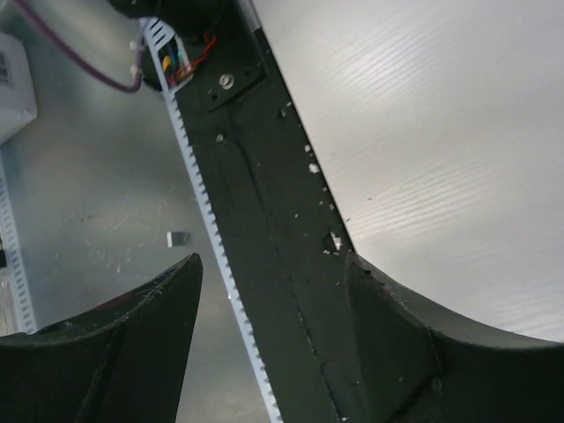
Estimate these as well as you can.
distance camera to the spot at pixel 277,192 (meters) = 0.305
the spot at pixel 485,241 depth (meters) = 0.232
more distant: the spot at pixel 28,156 or the spot at pixel 294,236 = spot at pixel 28,156
